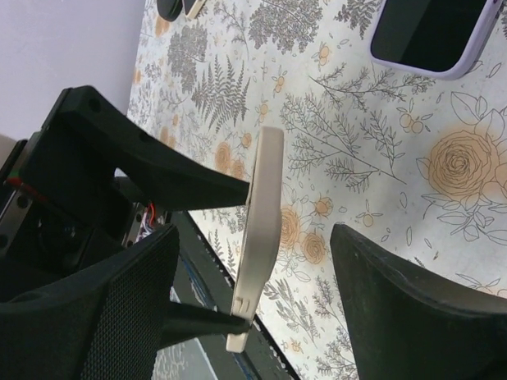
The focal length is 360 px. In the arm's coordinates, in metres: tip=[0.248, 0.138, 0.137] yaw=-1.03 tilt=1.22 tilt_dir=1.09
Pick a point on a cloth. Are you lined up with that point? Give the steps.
Cloth: pixel (450, 166)
Going straight down, the gripper lands at: (433, 220)
Gap right in the picture ≈ 0.012 m
Gap up in the picture ≈ 0.034 m
Picture right, in the arm's axes = (cos(yaw), sin(yaw)) = (cos(-1.03), sin(-1.03)) = (0.515, -0.857)
Picture up, in the arm's axes = (-sin(yaw), cos(yaw)) = (0.857, 0.515)
Move = gap right × picture right + gap up × picture up = 0.012 × (0.515, -0.857) + 0.034 × (0.857, 0.515) = (0.035, 0.007) m
Target = tip + move = (0.248, 0.138) + (0.035, 0.007) = (0.283, 0.145) m
Length of the move = √(0.035² + 0.007²) = 0.036 m
Lined up (within 0.02 m)? 0.036 ≥ 0.02, so no
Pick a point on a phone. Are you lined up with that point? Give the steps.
Phone: pixel (434, 23)
Going straight down, the gripper lands at: (433, 220)
Gap right in the picture ≈ 0.012 m
Gap up in the picture ≈ 0.121 m
Picture right, in the arm's axes = (cos(yaw), sin(yaw)) = (cos(-1.03), sin(-1.03)) = (0.515, -0.857)
Picture up, in the arm's axes = (-sin(yaw), cos(yaw)) = (0.857, 0.515)
Move = gap right × picture right + gap up × picture up = 0.012 × (0.515, -0.857) + 0.121 × (0.857, 0.515) = (0.110, 0.052) m
Target = tip + move = (0.248, 0.138) + (0.110, 0.052) = (0.358, 0.190) m
Length of the move = √(0.110² + 0.052²) = 0.122 m
Lined up (within 0.02 m)? 0.122 ≥ 0.02, so no
